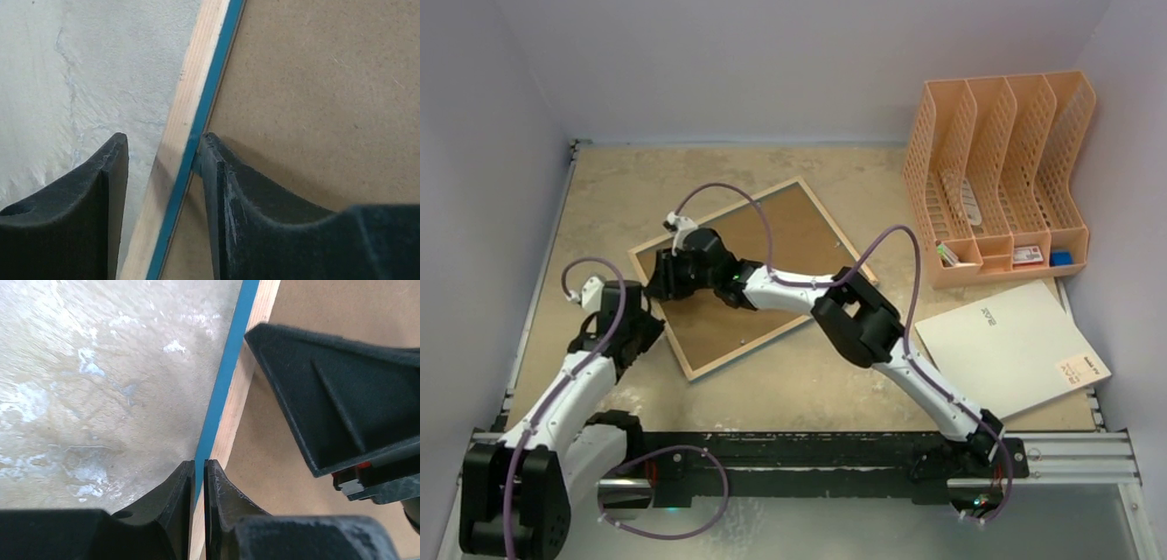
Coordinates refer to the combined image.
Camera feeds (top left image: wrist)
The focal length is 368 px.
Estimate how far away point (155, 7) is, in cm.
19.7
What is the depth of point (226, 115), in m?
0.153
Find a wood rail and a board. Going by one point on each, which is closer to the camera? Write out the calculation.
Wood rail: pixel (209, 46), depth ≈ 14.9 cm
Board: pixel (378, 37), depth ≈ 11.8 cm
Comparison: 11.8 < 14.9
Answer: board
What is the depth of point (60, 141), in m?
0.242
